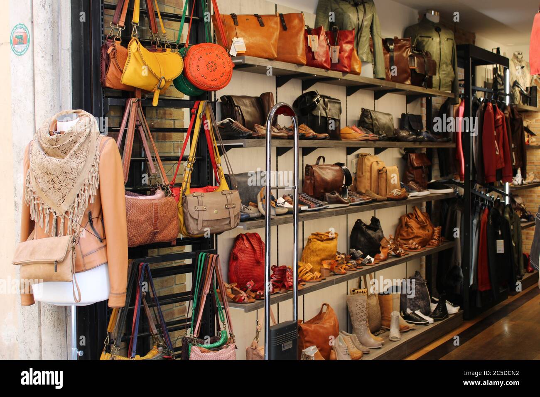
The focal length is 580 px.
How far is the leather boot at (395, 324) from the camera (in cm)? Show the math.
Opposite edges: (394, 311), (394, 341)
Real span across the view ≈ 25.7 cm
Apparent span = 341 − 311 = 30 px
Distance = focal length × real span ÷ apparent span = 580 × 25.7 ÷ 30 = 496.9 cm
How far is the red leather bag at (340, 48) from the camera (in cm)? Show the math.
Opposite edges: (341, 30), (342, 72)
Real span across the view ≈ 32.8 cm
Apparent span = √((342 − 341)² + (72 − 30)²) = 42 px
Distance = focal length × real span ÷ apparent span = 580 × 32.8 ÷ 42 = 453.0 cm
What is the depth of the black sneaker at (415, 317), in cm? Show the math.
Opposite edges: (401, 315), (429, 322)
Real span across the view ≈ 26.4 cm
Apparent span = √((429 − 401)² + (322 − 315)²) = 29 px
Distance = focal length × real span ÷ apparent span = 580 × 26.4 ÷ 29 = 528.0 cm
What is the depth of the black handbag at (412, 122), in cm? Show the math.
Opposite edges: (399, 123), (423, 123)
Real span across the view ≈ 23.6 cm
Apparent span = 423 − 399 = 24 px
Distance = focal length × real span ÷ apparent span = 580 × 23.6 ÷ 24 = 570.3 cm
